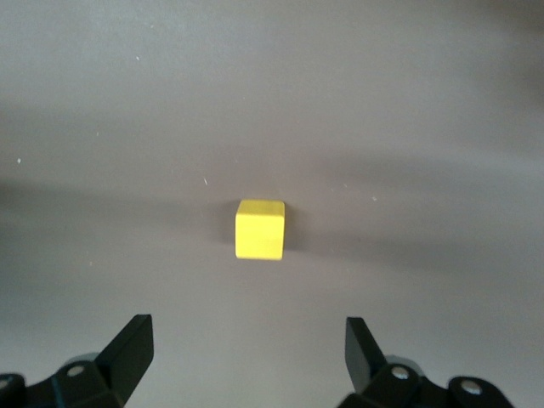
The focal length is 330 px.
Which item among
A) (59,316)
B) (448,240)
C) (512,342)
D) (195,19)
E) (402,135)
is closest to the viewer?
(195,19)

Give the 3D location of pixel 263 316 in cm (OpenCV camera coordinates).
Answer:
(-1.4, 14.7, 43.5)

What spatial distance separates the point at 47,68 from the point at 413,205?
423mm

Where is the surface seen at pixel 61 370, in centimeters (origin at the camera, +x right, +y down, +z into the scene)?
(-6.8, 5.2, 10.4)

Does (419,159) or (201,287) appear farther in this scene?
(201,287)

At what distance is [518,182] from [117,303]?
20.10 inches

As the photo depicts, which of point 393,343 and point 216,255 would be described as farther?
point 393,343

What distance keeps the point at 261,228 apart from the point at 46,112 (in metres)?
0.271

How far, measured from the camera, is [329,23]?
313 millimetres

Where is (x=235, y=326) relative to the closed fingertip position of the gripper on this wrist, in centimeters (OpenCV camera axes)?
(-4.1, 10.5, 28.0)

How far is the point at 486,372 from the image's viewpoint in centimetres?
44.2

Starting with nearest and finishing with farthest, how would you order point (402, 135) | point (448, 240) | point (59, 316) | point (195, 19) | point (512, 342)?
point (195, 19) → point (402, 135) → point (448, 240) → point (512, 342) → point (59, 316)

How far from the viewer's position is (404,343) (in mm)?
435

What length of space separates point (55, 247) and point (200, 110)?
265 millimetres

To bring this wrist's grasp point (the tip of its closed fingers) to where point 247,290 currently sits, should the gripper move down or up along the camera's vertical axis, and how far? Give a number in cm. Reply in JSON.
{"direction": "down", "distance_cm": 4.9}

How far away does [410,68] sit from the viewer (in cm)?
32.1

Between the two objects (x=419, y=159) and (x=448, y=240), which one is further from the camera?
(x=448, y=240)

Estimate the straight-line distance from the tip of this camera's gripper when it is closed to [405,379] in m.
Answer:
0.082

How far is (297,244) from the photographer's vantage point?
0.395 metres

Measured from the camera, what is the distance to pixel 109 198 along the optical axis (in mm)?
391

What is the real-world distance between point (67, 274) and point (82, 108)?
0.222 metres

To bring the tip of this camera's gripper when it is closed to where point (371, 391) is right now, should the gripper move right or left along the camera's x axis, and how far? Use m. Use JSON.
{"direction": "right", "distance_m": 0.039}

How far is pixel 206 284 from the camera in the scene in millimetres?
424

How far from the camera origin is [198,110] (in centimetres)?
34.9

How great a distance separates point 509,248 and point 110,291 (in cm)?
50.1

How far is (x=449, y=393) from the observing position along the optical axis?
0.320ft

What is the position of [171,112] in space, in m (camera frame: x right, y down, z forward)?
(-0.110, -0.099, 0.352)
